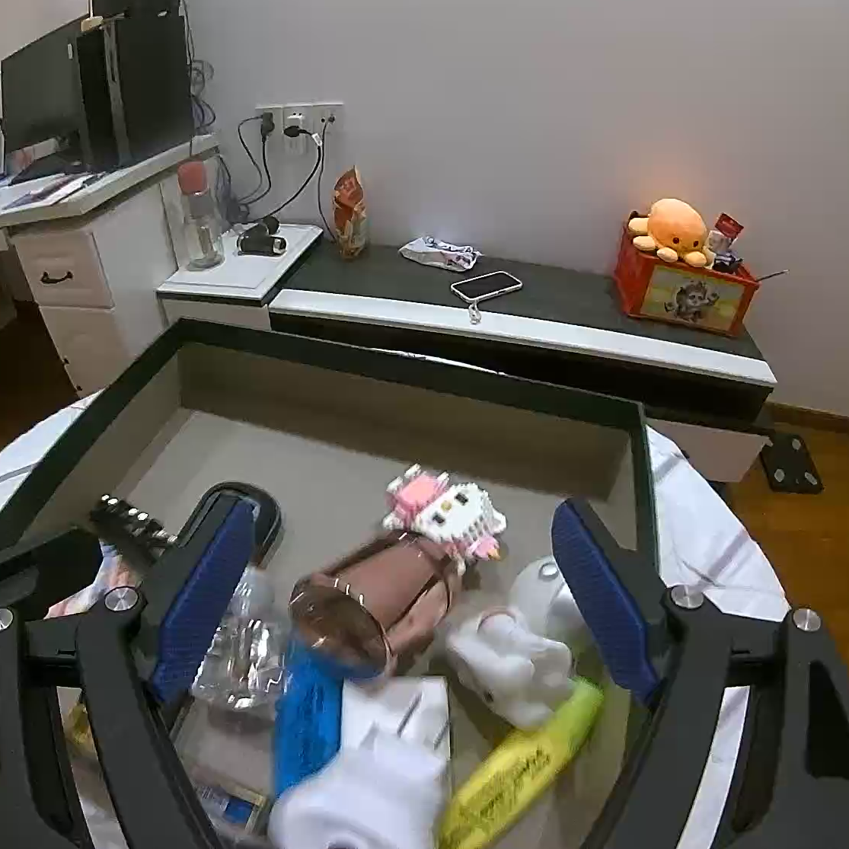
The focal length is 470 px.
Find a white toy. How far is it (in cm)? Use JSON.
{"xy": [457, 515], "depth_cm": 19.6}
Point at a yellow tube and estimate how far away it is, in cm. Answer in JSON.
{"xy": [529, 759], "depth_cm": 12.7}
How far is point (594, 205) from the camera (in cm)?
104.8
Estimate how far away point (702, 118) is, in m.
0.824
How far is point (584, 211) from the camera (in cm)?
106.3
